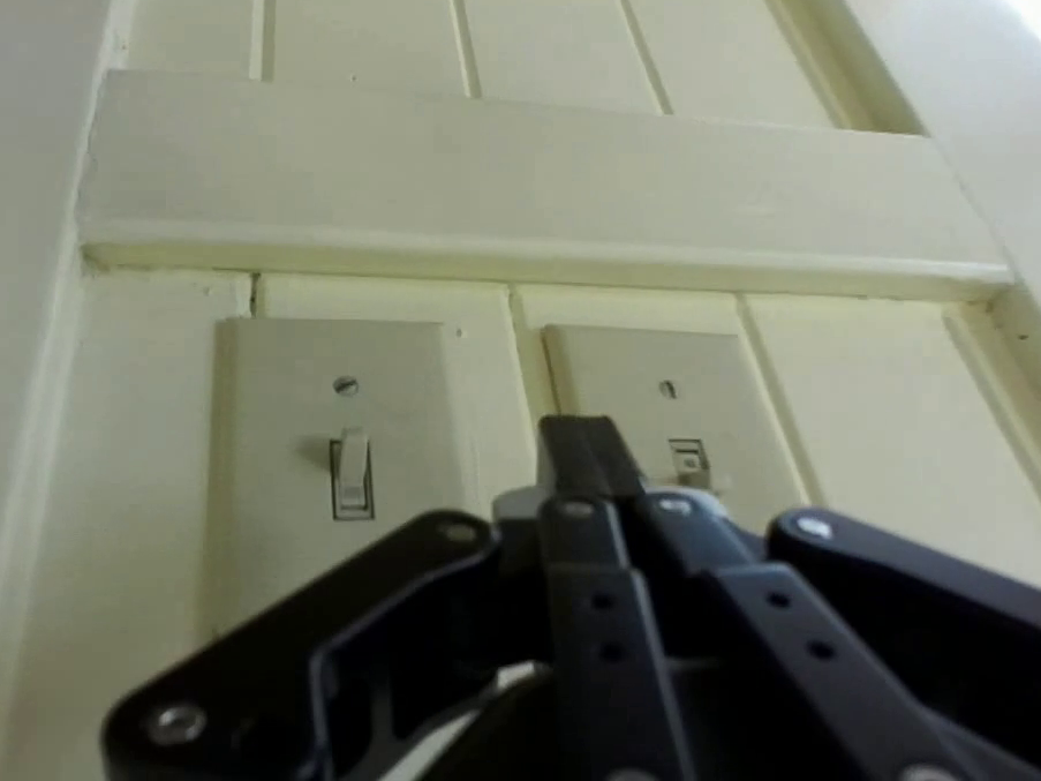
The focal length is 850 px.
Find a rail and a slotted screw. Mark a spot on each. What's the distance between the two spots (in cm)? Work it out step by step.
Rail: pixel (518, 188), depth ≈ 27.8 cm
Slotted screw: pixel (345, 387), depth ≈ 23.6 cm
Gap across the image ≈ 8.3 cm
Depth gap = 27.8 − 23.6 = 4.2 cm
Total distance = √(gap across the image² + depth gap²) = √(8.3² + 4.2²) = 9.3 cm
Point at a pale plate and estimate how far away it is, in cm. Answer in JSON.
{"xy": [401, 411], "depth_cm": 23.4}
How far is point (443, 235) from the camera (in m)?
0.260
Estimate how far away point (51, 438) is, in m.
0.210
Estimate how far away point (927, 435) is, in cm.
26.6
